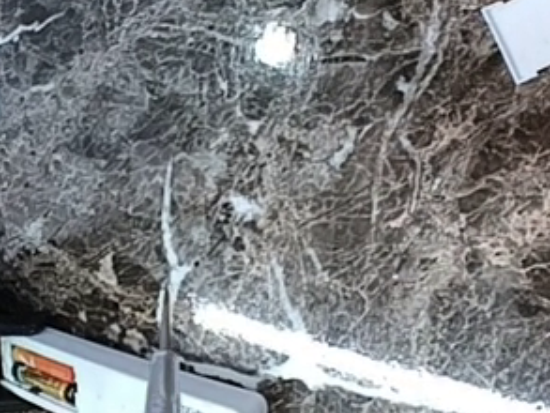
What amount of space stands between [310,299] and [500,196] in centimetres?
7.9

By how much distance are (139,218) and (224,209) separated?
1.74 inches

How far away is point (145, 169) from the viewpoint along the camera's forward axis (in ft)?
0.89

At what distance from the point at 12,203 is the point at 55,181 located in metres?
0.04

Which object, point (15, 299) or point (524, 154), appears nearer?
point (524, 154)

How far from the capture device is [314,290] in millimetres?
236

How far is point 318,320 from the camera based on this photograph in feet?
0.78

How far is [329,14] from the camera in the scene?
223mm

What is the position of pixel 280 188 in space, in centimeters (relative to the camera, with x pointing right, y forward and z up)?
(0.2, 24.0, 0.7)

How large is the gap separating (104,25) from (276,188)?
0.11 metres

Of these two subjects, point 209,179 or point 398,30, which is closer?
point 398,30

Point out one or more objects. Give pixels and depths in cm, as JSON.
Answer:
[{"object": "thin stick", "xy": [160, 393], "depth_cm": 11.8}]

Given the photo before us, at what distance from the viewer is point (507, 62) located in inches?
7.61

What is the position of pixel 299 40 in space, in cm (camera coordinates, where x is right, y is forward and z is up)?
(1.0, 23.0, 6.0)

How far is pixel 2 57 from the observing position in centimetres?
31.2

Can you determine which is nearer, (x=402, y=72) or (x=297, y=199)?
(x=402, y=72)

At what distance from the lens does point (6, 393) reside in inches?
11.75

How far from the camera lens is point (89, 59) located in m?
0.28
